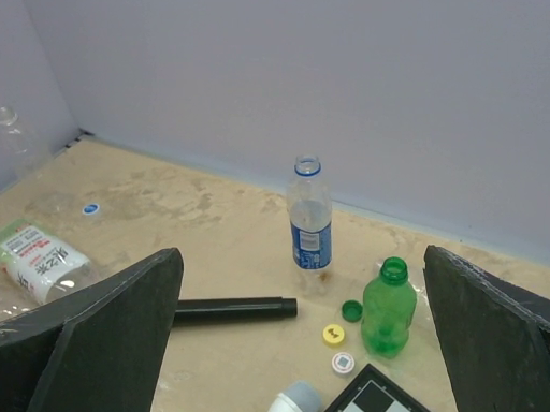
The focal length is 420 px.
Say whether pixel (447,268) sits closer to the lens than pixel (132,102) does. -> yes
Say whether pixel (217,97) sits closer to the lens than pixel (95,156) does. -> yes
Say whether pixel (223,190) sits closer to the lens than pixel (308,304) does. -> no
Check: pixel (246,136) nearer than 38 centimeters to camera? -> no
